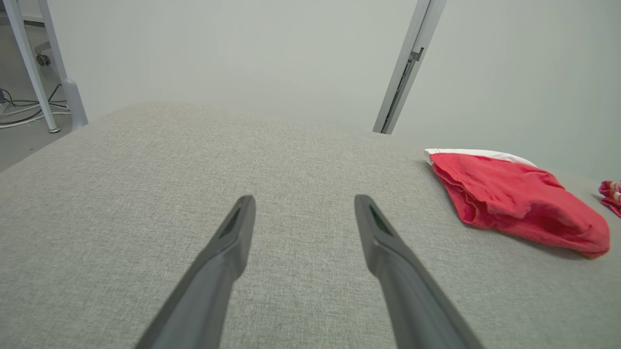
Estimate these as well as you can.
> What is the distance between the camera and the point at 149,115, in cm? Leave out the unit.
38.6
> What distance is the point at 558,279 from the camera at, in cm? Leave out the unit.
22.4
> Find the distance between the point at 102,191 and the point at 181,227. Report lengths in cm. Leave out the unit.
9.4
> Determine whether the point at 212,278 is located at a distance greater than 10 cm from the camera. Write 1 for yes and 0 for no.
0
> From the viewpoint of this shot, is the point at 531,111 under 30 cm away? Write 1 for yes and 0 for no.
0
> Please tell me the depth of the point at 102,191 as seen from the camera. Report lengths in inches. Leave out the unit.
8.9
